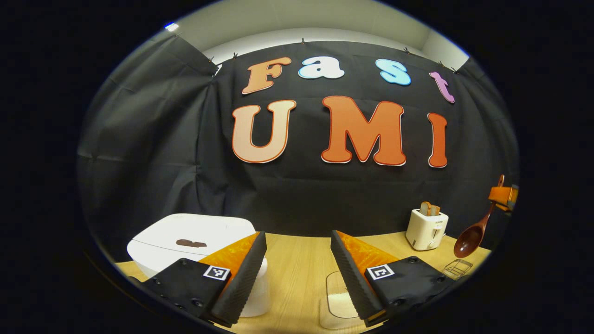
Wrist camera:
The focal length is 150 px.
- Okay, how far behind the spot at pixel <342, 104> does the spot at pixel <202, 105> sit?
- 221mm more distance.
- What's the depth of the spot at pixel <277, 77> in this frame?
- 679mm.
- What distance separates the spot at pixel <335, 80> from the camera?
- Looks like 595mm.
